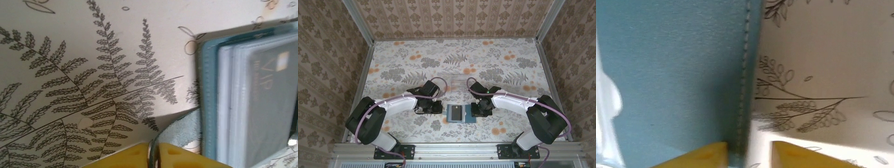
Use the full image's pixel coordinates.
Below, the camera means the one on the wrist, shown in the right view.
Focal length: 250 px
To touch the holder @ (667, 63), the robot must shift its gripper 3.0cm left, 3.1cm up and 1.2cm forward.
